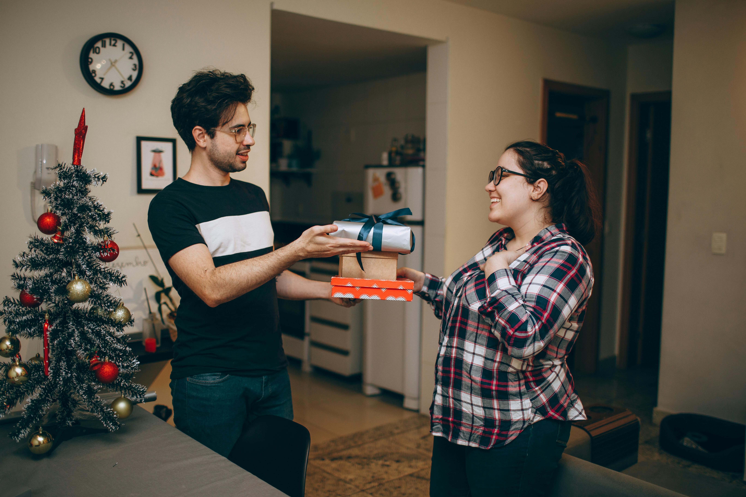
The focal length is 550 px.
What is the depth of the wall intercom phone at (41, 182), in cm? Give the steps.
Edges: (46, 143), (36, 222)
Physical size across the line of sight ≈ 30.5 cm
Apparent size = √((46 - 36)² + (222 - 143)²) = 80 px
Distance from the camera = focal length · physical size / apparent size = 550 · 30.5 / 80 = 209.7 cm
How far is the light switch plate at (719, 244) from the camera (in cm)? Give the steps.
Edges: (718, 232), (718, 255)
Physical size across the line of sight ≈ 13.7 cm
Apparent size = 255 - 232 = 23 px
Distance from the camera = focal length · physical size / apparent size = 550 · 13.7 / 23 = 327.6 cm
